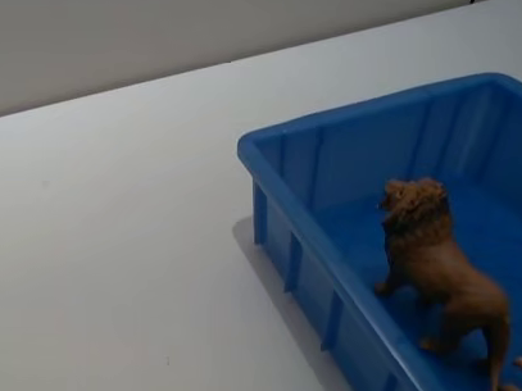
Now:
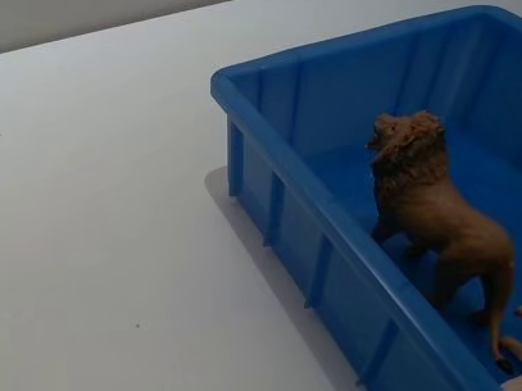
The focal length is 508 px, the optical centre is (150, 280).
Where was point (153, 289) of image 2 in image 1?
[182, 329]
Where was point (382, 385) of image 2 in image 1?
out of view
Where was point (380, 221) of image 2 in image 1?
[391, 274]
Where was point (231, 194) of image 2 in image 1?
[256, 242]
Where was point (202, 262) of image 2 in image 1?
[227, 305]
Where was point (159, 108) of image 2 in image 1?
[191, 157]
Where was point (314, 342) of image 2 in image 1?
[328, 384]
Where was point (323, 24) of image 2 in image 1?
[347, 77]
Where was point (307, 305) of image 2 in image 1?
[323, 348]
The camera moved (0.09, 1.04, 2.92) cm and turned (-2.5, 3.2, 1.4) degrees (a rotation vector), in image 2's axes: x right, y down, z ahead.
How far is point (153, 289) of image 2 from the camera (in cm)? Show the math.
Match in image 1: (182, 329)
Lens distortion: small
With the camera's turn undone = (182, 329) rotated by (2.5, -3.2, -1.4) degrees = (154, 306)
Shift in y = 306 - 289 = 17 px
Pixels from centre = 306 - 280 = 26 px
Depth = (focal length * move down - pixels from centre * move ahead) / shift = (508 * 1.04 - 26 * 2.92) / 17 = (528.32 - 75.92) / 17 = 452.4 / 17 = 26.6 cm
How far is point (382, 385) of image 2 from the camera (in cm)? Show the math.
Match in image 1: out of view, so can't triangulate
Depth: about 20.5 cm
